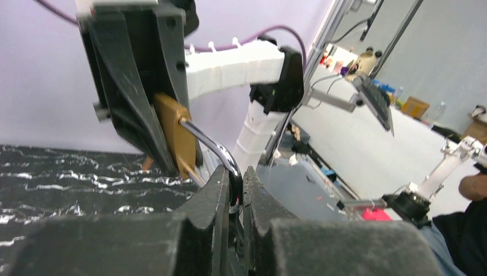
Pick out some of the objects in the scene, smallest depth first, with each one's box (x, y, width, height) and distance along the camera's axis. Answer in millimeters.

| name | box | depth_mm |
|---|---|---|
| black monitor | [351, 75, 42, 60] | 695 |
| cardboard box | [401, 97, 29, 22] | 2196 |
| clear plastic bottle | [422, 102, 24, 22] | 2220 |
| clear plastic bottle | [393, 87, 11, 16] | 2440 |

